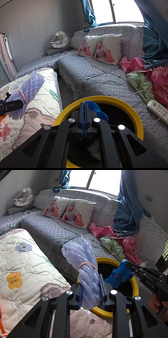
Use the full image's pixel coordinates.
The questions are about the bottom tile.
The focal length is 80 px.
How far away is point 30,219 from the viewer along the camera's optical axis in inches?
32.78

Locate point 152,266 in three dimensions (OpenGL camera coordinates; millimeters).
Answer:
(771, -139, -650)

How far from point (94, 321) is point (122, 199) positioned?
1.193m

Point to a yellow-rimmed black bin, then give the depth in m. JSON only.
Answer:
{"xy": [136, 286], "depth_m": 0.282}

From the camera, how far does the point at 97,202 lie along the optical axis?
0.910 metres

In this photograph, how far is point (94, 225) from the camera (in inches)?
36.17

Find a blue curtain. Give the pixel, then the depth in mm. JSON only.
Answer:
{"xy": [128, 212], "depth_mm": 698}

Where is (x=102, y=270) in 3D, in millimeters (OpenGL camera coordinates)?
(92, -82, -378)

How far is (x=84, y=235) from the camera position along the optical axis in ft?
2.378

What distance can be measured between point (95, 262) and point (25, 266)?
8.76 inches

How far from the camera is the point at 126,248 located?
23.38 inches

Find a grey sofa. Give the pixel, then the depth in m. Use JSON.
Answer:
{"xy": [52, 230], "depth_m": 0.673}

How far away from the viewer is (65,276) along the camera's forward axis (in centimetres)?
68.0

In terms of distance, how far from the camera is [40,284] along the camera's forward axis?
17.9 centimetres

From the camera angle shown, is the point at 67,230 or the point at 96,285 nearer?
the point at 96,285

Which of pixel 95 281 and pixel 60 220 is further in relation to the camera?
pixel 60 220

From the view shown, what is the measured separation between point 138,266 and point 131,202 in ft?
2.816

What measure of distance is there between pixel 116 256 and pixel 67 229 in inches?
21.09

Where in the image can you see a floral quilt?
(17,266)

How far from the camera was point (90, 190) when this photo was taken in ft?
4.126

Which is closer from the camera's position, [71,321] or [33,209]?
[71,321]
